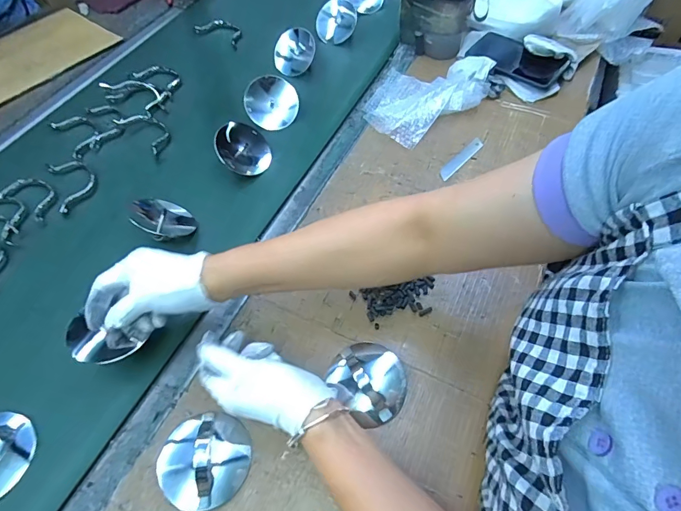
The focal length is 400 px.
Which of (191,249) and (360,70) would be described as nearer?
(191,249)

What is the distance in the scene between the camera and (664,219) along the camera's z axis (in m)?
0.20

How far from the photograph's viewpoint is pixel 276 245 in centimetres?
38.9

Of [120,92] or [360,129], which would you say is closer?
[360,129]

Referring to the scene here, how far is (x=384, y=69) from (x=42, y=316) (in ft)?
2.16

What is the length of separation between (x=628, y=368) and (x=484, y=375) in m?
0.24

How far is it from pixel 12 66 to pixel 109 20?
221 millimetres

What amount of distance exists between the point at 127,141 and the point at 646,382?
0.72m

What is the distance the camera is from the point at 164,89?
728mm

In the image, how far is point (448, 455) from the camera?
0.41 m

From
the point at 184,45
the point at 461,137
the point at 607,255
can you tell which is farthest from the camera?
the point at 184,45

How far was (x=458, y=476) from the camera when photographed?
1.292 ft

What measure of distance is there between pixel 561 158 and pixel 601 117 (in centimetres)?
3.3

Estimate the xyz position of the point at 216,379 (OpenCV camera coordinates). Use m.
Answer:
(-0.119, 0.118, 0.395)

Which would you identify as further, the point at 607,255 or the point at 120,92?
the point at 120,92

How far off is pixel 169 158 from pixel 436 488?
58.5 centimetres

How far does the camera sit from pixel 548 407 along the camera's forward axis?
0.23m

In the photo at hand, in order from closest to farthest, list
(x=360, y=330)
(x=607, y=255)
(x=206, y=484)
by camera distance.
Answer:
1. (x=607, y=255)
2. (x=206, y=484)
3. (x=360, y=330)

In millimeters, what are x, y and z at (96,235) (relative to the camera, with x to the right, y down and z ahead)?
(-344, -28, 575)

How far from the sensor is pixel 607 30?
0.73 metres

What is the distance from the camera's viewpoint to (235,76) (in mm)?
752

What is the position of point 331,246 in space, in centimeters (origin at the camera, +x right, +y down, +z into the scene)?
(-0.8, -0.9, 37.3)

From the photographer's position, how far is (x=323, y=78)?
747 millimetres
